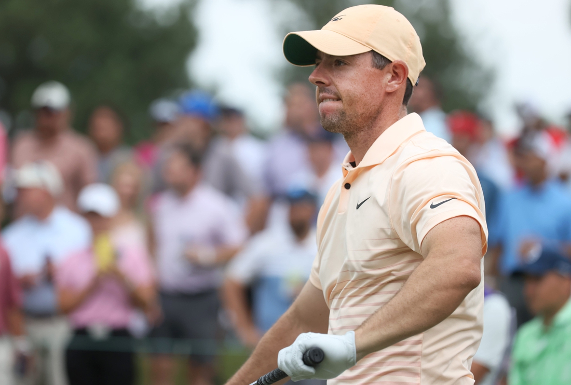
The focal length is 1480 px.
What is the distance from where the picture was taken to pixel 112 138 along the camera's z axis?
1855cm

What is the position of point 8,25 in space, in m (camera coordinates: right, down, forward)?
(-11.40, -6.87, 60.84)

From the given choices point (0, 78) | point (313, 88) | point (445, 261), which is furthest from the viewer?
point (0, 78)

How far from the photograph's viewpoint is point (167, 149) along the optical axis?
54.2ft

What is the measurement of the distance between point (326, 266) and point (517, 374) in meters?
5.51

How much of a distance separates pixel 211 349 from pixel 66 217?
2.08 meters

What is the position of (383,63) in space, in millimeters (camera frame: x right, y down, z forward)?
(383, -502, 5750)

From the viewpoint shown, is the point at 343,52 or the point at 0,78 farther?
the point at 0,78

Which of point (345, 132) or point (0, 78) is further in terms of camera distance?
point (0, 78)

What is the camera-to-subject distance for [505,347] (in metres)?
10.5

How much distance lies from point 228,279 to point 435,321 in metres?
10.0

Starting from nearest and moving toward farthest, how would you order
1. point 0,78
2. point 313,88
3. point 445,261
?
point 445,261 → point 313,88 → point 0,78

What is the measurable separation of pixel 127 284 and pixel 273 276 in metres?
1.38

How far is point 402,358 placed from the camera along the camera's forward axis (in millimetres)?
5227

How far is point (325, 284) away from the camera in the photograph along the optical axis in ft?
19.6

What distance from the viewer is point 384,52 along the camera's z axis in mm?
5684

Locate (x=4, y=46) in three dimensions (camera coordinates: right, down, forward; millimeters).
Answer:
(-11749, -6086, 61781)

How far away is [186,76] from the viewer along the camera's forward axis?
70250mm

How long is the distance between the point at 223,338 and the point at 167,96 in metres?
52.4

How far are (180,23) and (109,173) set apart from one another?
5235 centimetres

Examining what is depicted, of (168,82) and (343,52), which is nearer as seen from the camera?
(343,52)

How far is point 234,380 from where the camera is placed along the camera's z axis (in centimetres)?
648

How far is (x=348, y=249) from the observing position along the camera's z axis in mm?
5547
